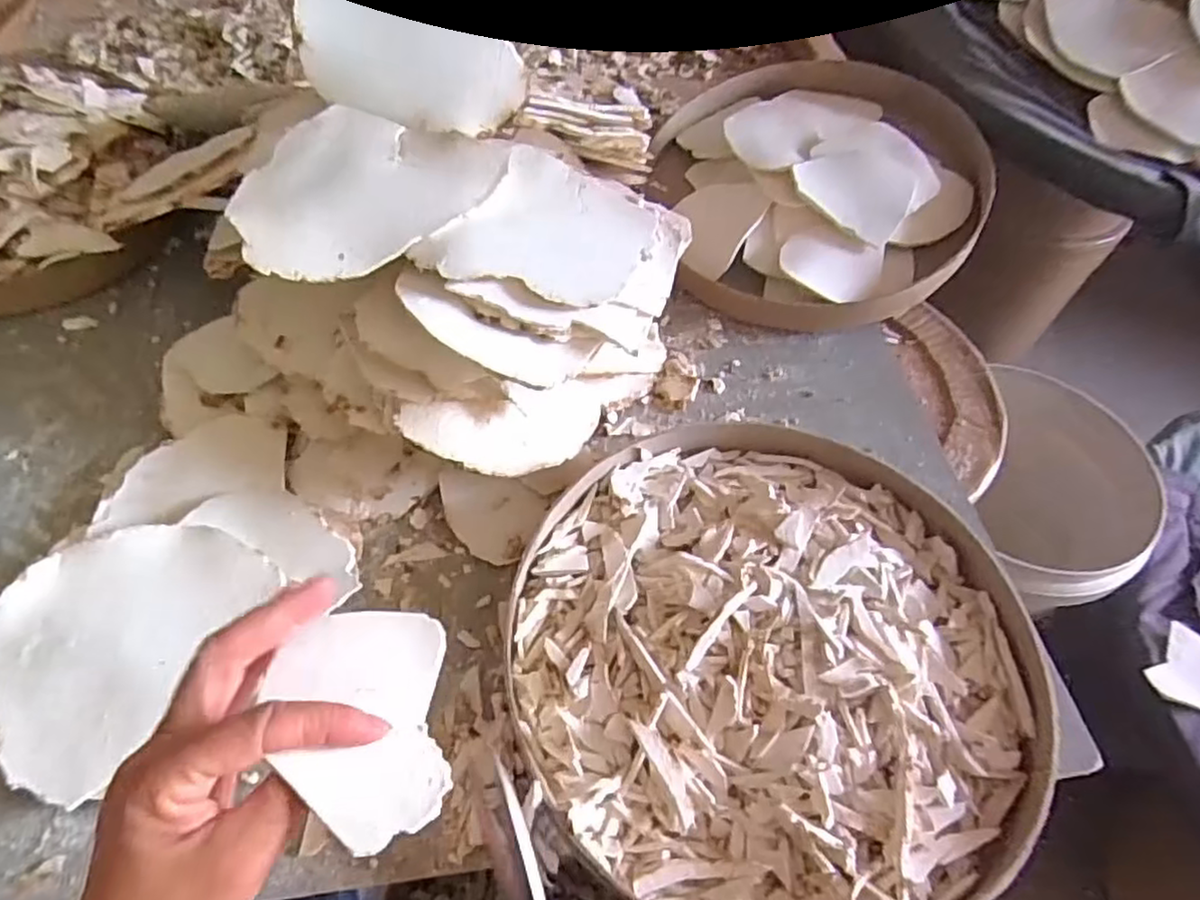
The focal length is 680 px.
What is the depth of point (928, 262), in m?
0.59
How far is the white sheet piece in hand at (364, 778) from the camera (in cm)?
27.7
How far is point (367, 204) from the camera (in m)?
0.45
